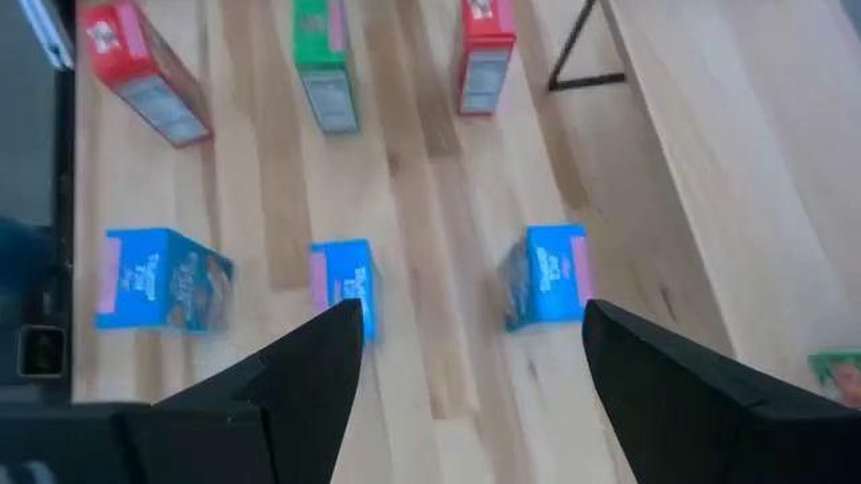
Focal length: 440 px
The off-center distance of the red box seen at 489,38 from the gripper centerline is 3.4 cm right.
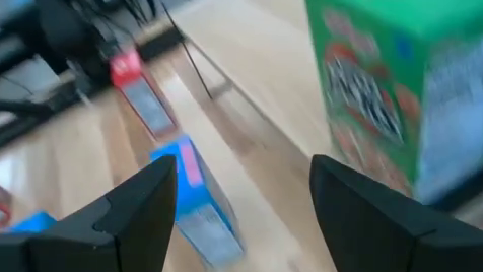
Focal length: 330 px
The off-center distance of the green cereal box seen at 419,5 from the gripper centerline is 5.5 cm right.
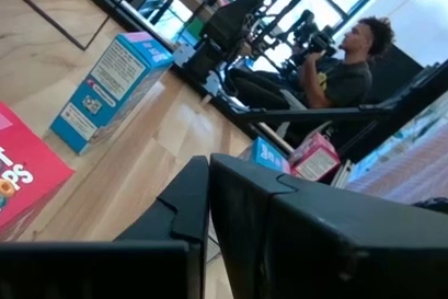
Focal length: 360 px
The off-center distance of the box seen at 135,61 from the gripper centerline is 4.5 cm left.
